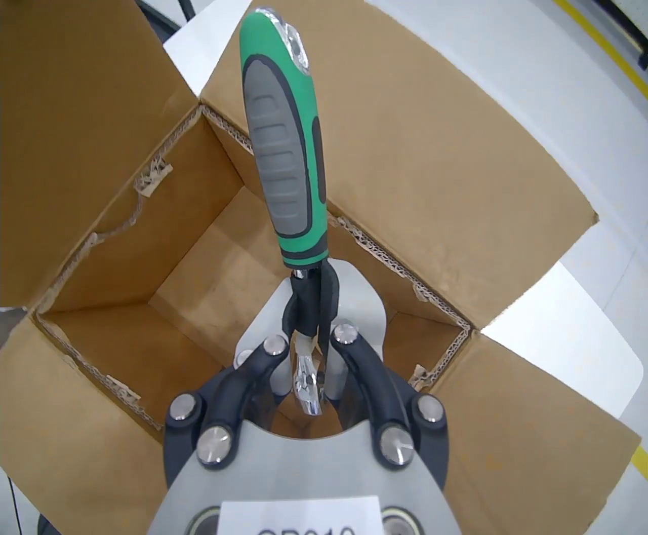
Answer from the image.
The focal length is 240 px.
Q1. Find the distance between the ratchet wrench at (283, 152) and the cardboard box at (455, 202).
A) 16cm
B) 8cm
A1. A

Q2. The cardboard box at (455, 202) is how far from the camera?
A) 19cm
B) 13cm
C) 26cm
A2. A

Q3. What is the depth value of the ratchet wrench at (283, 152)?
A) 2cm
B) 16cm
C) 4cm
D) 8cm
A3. D

